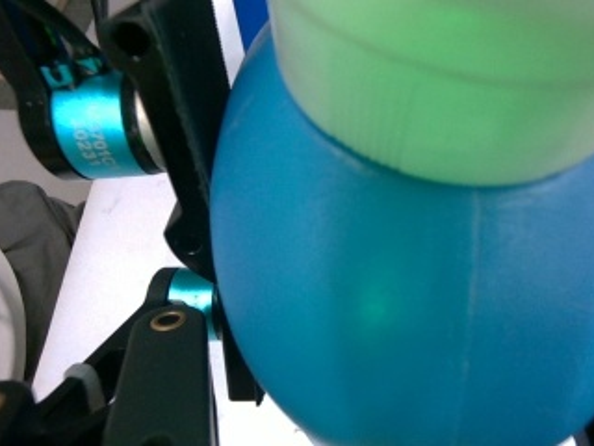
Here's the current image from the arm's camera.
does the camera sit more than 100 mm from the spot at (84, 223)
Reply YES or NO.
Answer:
YES
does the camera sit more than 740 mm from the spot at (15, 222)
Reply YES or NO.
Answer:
NO
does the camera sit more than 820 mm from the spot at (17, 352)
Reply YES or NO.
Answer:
NO
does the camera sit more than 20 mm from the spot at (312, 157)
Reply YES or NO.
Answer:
YES
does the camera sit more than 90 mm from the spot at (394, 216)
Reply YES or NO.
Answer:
NO
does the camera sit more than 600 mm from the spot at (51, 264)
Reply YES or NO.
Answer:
NO
